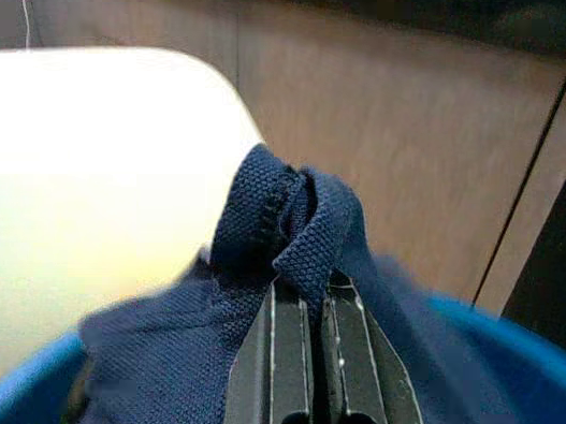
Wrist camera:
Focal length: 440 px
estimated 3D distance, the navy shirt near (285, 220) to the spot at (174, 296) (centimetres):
4.3
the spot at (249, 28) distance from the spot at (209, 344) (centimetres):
73.2
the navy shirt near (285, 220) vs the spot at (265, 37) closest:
navy shirt near (285, 220)
